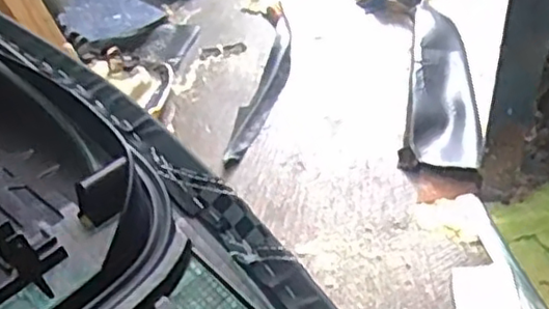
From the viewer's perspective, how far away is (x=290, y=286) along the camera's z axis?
1.434ft

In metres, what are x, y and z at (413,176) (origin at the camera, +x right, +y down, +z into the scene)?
(0.195, 0.031, 0.960)

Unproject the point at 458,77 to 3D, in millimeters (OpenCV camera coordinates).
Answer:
(281, -118, 1046)

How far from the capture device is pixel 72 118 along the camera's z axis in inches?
19.24

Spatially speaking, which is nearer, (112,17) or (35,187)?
(35,187)

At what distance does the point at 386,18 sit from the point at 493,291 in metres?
0.56

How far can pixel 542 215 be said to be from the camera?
89.3 centimetres

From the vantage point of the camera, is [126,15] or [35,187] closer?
[35,187]

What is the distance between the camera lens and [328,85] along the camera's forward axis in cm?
110.5

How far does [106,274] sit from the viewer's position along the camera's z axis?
17.62 inches

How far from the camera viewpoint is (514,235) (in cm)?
88.1

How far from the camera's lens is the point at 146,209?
46.6 centimetres

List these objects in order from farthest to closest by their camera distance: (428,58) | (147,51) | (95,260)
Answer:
(147,51) → (428,58) → (95,260)

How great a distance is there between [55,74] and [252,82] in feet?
2.02

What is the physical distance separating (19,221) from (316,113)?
67.7cm

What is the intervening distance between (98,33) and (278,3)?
321 millimetres

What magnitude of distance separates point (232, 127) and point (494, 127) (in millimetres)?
408

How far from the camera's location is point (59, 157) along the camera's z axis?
0.48 m

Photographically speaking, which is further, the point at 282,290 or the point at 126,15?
the point at 126,15

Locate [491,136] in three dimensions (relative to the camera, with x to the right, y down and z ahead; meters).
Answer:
(0.261, -0.022, 0.823)

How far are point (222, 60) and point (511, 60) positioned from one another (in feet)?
1.77

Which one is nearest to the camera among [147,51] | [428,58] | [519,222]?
[519,222]

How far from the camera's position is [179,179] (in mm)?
478
